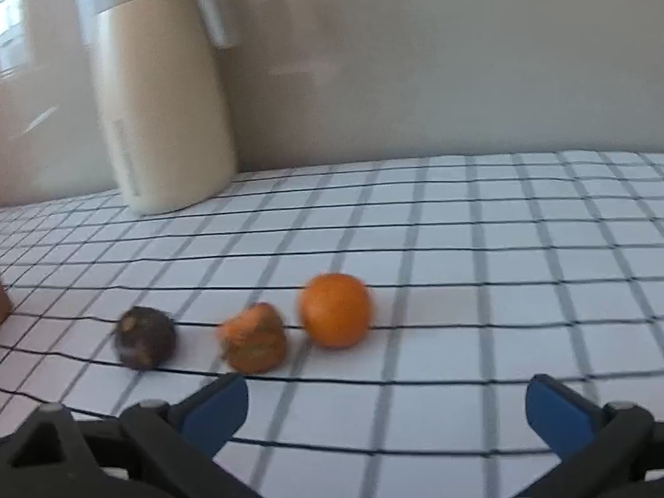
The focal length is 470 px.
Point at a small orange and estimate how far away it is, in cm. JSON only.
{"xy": [333, 305], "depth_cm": 22.3}
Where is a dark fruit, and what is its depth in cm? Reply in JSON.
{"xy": [145, 333], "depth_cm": 22.6}
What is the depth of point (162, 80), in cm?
36.7
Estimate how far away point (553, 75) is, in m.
0.426
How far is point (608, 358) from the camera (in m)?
0.207
